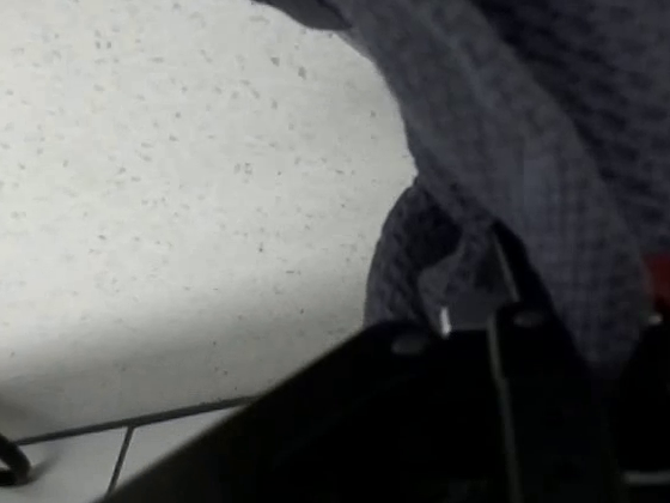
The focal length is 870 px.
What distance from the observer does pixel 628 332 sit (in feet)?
0.400

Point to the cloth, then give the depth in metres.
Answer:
(659, 16), 0.129 metres

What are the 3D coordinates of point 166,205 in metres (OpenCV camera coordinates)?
(-0.065, -0.018, 0.344)

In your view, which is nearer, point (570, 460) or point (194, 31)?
point (570, 460)

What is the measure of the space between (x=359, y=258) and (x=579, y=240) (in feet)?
0.763

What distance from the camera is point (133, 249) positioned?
0.371m

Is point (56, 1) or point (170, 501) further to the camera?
point (56, 1)

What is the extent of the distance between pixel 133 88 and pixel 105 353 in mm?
184

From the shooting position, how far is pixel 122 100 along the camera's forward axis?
0.994 ft

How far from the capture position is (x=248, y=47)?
0.907 ft

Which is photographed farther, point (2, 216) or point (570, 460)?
point (2, 216)

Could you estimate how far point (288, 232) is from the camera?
0.347 meters

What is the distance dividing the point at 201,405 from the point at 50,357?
0.263 ft

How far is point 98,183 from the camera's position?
0.341m

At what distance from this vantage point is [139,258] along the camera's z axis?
0.375 meters

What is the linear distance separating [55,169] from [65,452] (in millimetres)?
229

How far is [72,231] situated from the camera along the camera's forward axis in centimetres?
36.8

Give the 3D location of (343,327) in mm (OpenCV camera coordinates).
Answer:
(4, 34, 395)
